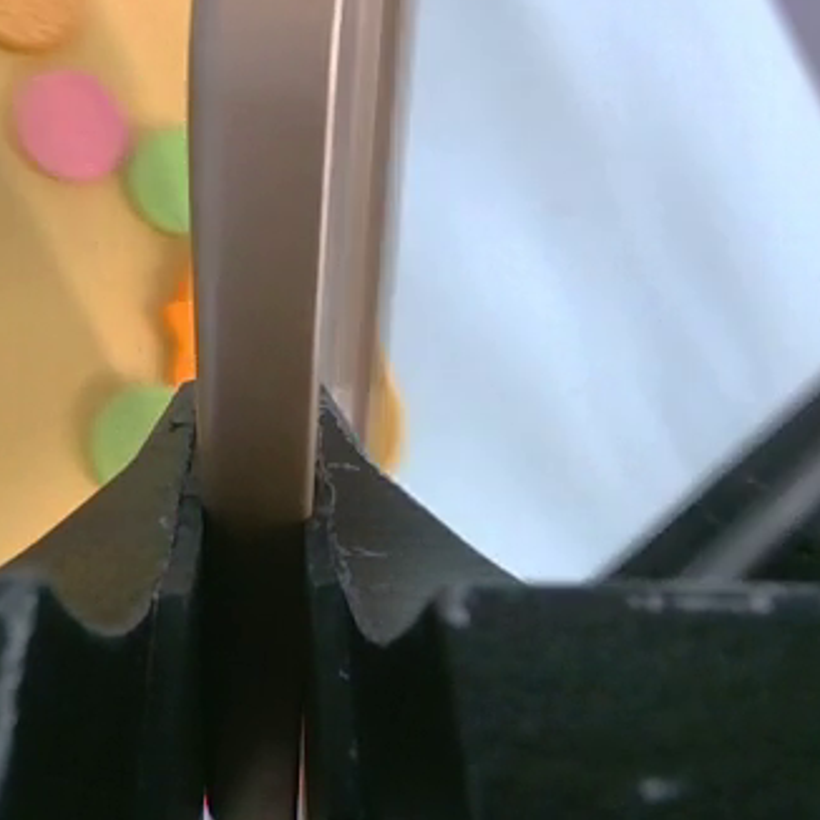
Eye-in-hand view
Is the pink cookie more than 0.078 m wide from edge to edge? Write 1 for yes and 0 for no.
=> 0
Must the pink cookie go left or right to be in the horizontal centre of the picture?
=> right
